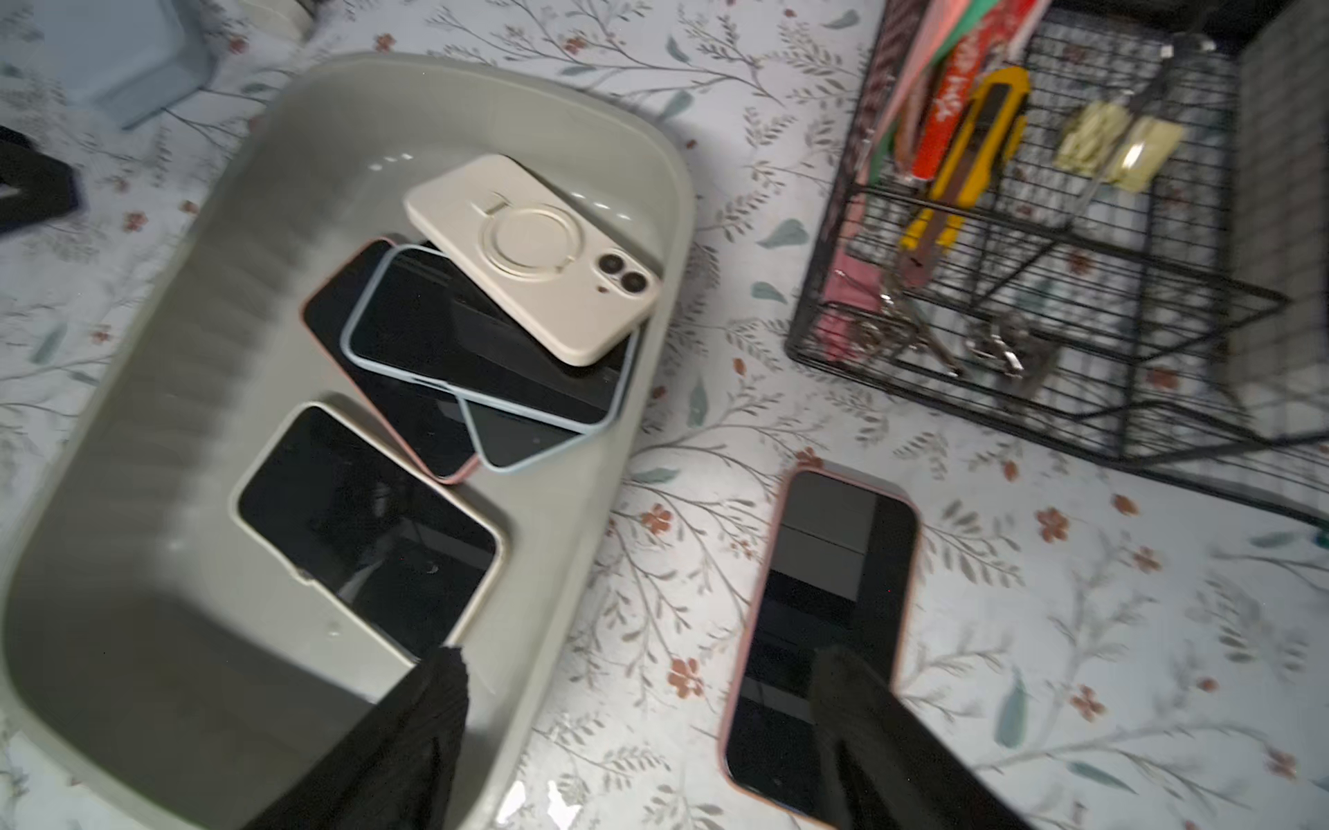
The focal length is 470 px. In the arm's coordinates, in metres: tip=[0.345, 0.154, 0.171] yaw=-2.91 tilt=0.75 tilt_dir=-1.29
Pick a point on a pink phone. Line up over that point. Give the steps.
Pink phone: pixel (828, 575)
Going straight down, the gripper lands at: (661, 599)
Gap right in the image ≈ 0.087 m
Gap up in the image ≈ 0.011 m
Image right, in the arm's axes = (cos(yaw), sin(yaw)) = (cos(-2.91), sin(-2.91)) = (-0.973, -0.230)
Image up, in the arm's axes = (-sin(yaw), cos(yaw)) = (0.230, -0.973)
Move = gap right · image right + gap up · image up = 0.087 · (-0.973, -0.230) + 0.011 · (0.230, -0.973) = (-0.082, -0.031) m
New position = tip + move = (0.345, 0.154) + (-0.082, -0.031) = (0.263, 0.123) m
Distance to move = √((-0.082)² + (-0.031)²) = 0.088 m
Lined up before moving (within 0.02 m)? 0.088 ≥ 0.02, so no
